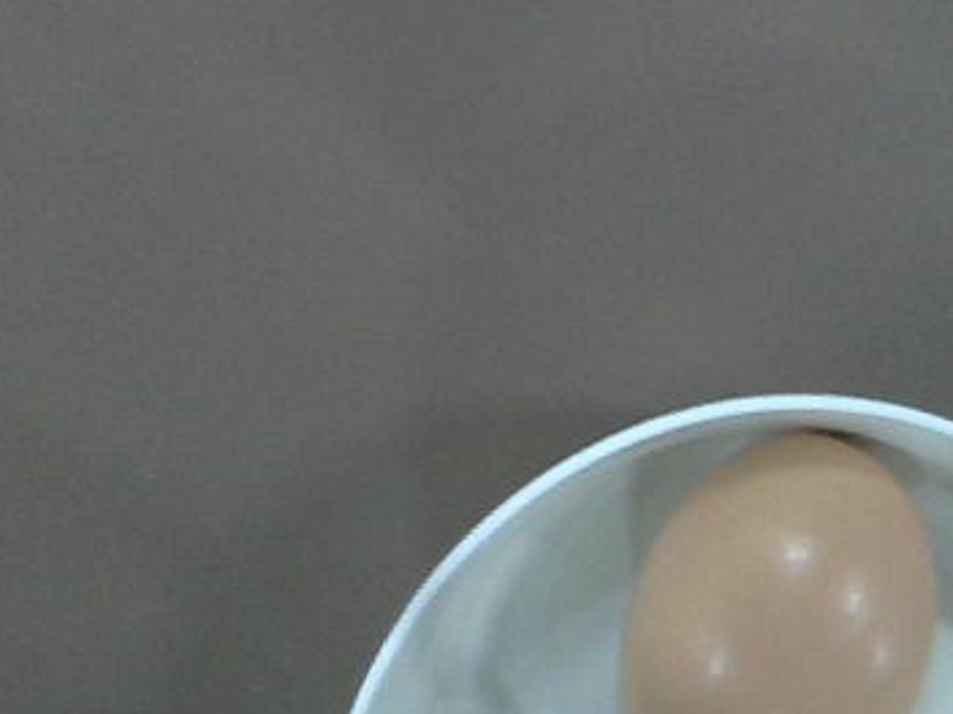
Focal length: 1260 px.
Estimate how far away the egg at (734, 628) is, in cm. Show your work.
Physical size ≈ 4.4 cm
Opposite edges: (625, 628), (935, 628)
Apparent size = 935 - 625 = 310 px
Depth = focal length * physical size / apparent size = 1260 * 4.4 / 310 = 17.9 cm
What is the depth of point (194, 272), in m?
0.20
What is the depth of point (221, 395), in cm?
20.3
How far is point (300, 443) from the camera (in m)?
0.20
